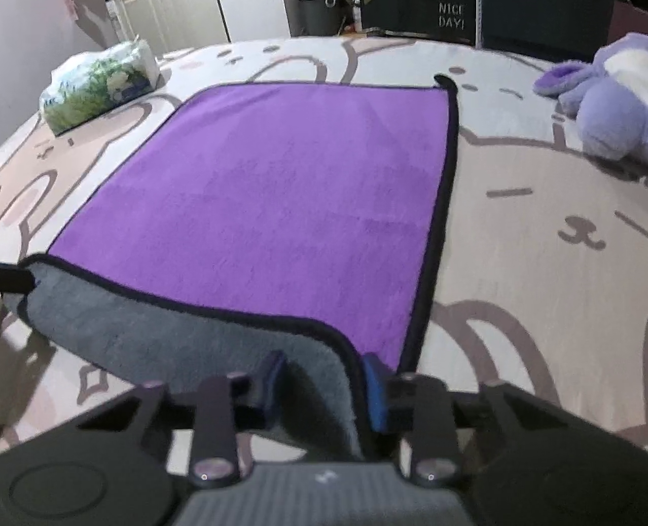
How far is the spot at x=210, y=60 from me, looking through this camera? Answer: 19.3 in
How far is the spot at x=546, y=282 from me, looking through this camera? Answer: 7.4 in
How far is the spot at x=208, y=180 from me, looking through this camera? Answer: 11.0 in
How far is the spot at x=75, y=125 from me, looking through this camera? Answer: 17.2 in
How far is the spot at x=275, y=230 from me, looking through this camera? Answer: 9.2 in
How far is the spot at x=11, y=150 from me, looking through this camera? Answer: 18.6 in
